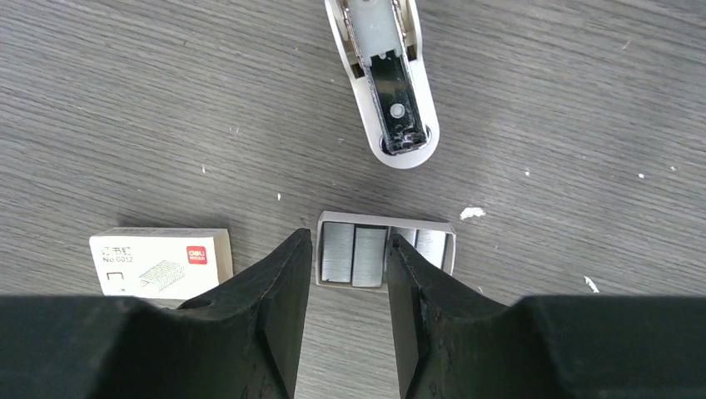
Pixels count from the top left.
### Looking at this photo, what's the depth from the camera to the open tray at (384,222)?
About 15 cm

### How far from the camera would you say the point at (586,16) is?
About 13 cm

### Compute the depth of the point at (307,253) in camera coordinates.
About 14 cm

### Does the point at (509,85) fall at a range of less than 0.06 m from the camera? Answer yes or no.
No

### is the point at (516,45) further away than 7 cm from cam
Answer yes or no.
Yes

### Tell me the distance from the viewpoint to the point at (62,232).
About 17 cm

